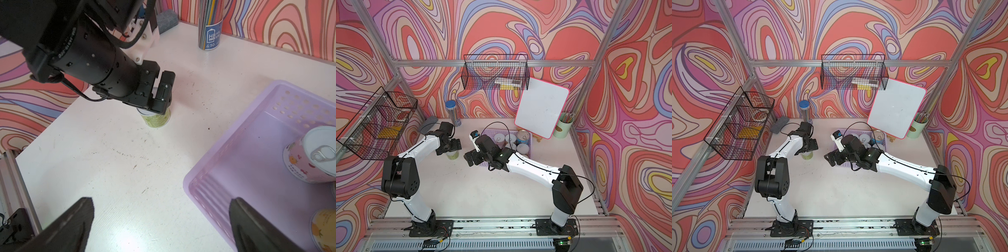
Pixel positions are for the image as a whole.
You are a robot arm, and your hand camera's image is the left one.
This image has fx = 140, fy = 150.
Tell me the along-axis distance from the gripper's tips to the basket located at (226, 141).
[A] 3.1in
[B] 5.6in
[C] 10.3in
[B]
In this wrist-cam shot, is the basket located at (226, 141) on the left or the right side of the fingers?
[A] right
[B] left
[A]
